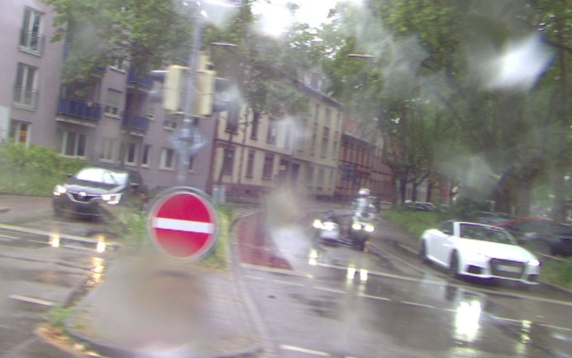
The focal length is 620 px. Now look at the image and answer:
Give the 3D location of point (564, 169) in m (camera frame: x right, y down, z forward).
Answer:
(13.04, -0.44, 30.08)

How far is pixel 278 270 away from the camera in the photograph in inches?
221

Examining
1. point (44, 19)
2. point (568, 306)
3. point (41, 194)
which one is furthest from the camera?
point (44, 19)

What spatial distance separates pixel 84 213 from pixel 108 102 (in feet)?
74.6

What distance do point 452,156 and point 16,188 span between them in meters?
65.5

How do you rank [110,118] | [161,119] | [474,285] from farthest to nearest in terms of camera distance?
[161,119], [110,118], [474,285]

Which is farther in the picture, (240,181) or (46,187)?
(46,187)

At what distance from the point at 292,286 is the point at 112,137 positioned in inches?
1314

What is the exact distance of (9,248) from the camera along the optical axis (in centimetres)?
958

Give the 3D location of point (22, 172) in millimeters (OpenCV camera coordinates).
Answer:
(-9709, -231, 22118)

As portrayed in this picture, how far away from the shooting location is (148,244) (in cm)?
559

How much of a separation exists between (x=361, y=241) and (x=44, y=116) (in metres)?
20.6

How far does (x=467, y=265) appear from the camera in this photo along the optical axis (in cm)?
1433

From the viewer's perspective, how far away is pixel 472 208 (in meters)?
30.5

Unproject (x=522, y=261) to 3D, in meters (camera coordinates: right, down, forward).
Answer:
(5.23, 1.76, 14.15)

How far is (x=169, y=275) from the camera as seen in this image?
8077mm

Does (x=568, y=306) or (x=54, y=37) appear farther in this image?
(x=54, y=37)

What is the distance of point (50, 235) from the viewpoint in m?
11.8

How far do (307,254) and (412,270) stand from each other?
32.6 ft

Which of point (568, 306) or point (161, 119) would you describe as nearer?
point (568, 306)

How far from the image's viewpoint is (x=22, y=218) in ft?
46.9

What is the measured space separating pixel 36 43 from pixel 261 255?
94.9 feet

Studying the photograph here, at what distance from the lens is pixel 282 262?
561 centimetres
